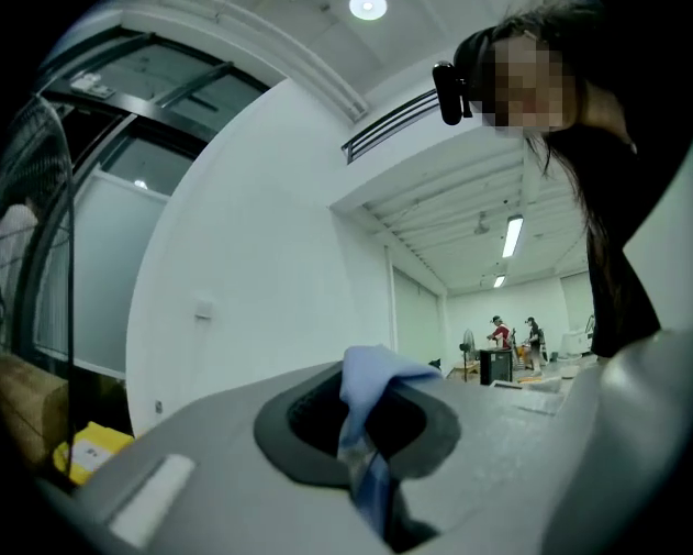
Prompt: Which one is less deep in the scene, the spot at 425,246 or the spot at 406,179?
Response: The spot at 406,179

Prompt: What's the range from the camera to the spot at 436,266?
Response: 3.53 meters

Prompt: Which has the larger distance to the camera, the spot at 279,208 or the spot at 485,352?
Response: The spot at 485,352

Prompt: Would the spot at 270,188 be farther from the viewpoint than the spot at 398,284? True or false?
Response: False

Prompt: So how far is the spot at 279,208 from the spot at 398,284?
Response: 2.24 meters

